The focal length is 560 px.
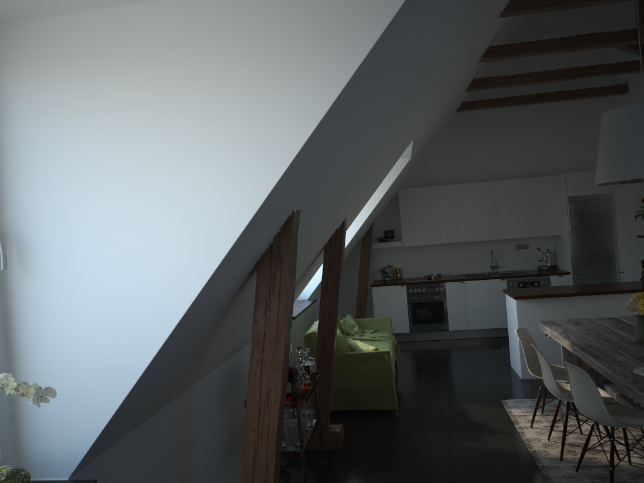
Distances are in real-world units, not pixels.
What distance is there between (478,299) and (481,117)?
2950mm

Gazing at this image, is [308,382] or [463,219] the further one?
[463,219]

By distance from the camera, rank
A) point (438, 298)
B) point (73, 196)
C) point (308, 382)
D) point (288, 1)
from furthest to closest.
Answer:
point (438, 298) → point (308, 382) → point (73, 196) → point (288, 1)

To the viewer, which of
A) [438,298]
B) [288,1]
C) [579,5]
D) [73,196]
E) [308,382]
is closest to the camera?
[288,1]

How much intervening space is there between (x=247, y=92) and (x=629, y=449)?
326 centimetres

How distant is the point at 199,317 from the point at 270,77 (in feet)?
3.07

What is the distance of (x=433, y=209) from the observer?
870 cm

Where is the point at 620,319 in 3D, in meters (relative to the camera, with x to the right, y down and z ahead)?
(2.68, 0.70, 5.01)

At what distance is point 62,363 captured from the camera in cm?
198

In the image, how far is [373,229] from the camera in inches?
366

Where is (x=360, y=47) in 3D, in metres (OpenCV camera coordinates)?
(0.12, -0.63, 1.80)

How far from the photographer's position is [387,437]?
4696 millimetres

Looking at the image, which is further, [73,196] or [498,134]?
[498,134]

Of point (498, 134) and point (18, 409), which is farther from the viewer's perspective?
point (498, 134)

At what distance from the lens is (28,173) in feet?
6.50

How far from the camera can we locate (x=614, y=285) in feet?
20.7

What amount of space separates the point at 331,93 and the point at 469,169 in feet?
25.1

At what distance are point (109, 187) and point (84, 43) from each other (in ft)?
1.67

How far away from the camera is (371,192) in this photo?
513 cm

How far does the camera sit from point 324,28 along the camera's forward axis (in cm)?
182

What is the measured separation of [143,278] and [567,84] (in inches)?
340

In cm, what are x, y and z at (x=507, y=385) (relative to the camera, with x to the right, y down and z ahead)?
(196, 153, 589)

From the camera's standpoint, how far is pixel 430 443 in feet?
14.8
